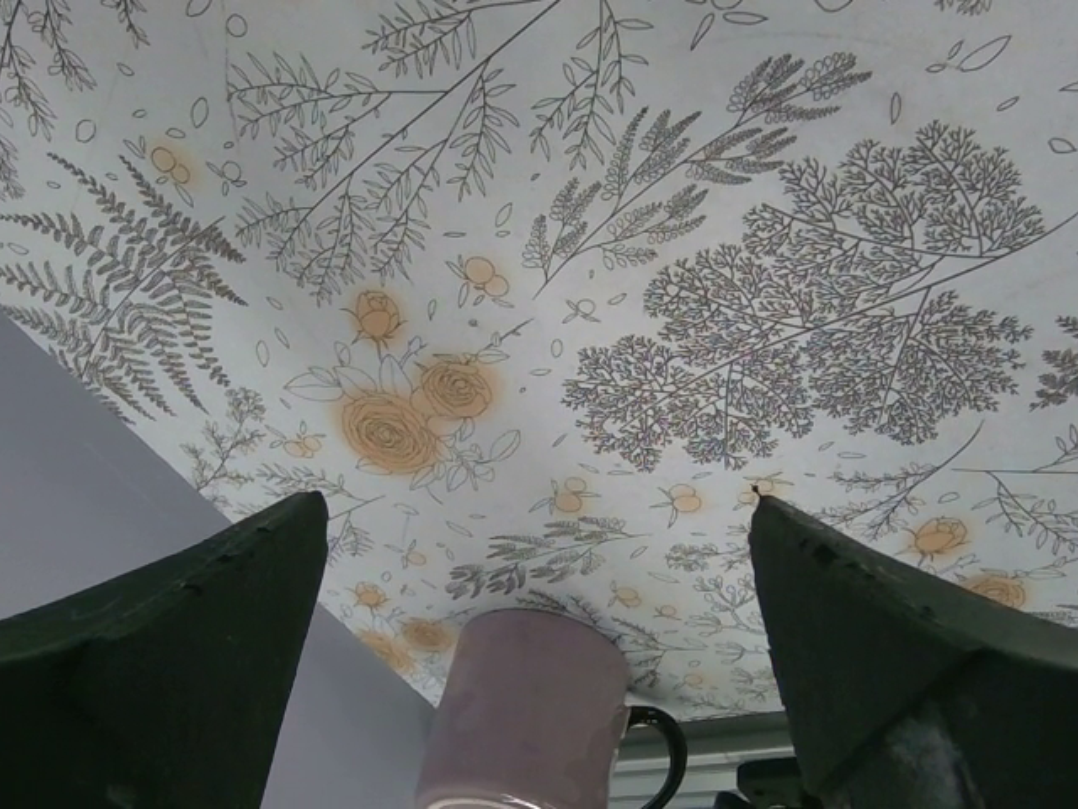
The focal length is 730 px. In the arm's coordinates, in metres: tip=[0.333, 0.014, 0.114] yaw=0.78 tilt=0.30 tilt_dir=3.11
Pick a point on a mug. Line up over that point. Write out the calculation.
Mug: at (533, 720)
Spot straight below the gripper: (605, 279)
Gap right in the picture ≈ -0.014 m
Gap up in the picture ≈ -0.187 m
Picture right, in the arm's axes = (cos(yaw), sin(yaw)) = (cos(0.78), sin(0.78)) = (0.711, 0.703)
Picture up, in the arm's axes = (-sin(yaw), cos(yaw)) = (-0.703, 0.711)
Move = gap right · picture right + gap up · picture up = -0.014 · (0.711, 0.703) + (-0.187) · (-0.703, 0.711) = (0.122, -0.143) m
Goal = tip + move = (0.333, 0.014) + (0.122, -0.143) = (0.455, -0.129) m
Distance to move = √(0.122² + (-0.143)²) = 0.188 m
Lined up before the move (within 0.02 m)? 0.188 ≥ 0.02, so no
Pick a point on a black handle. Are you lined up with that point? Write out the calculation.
Black handle: at (647, 715)
Spot straight below the gripper: (605, 279)
Gap right in the picture ≈ 0.036 m
Gap up in the picture ≈ -0.247 m
Picture right, in the arm's axes = (cos(yaw), sin(yaw)) = (cos(0.78), sin(0.78)) = (0.711, 0.703)
Picture up, in the arm's axes = (-sin(yaw), cos(yaw)) = (-0.703, 0.711)
Move = gap right · picture right + gap up · picture up = 0.036 · (0.711, 0.703) + (-0.247) · (-0.703, 0.711) = (0.199, -0.150) m
Goal = tip + move = (0.333, 0.014) + (0.199, -0.150) = (0.532, -0.136) m
Distance to move = √(0.199² + (-0.150)²) = 0.249 m
Lined up (within 0.02 m)? 0.249 ≥ 0.02, so no
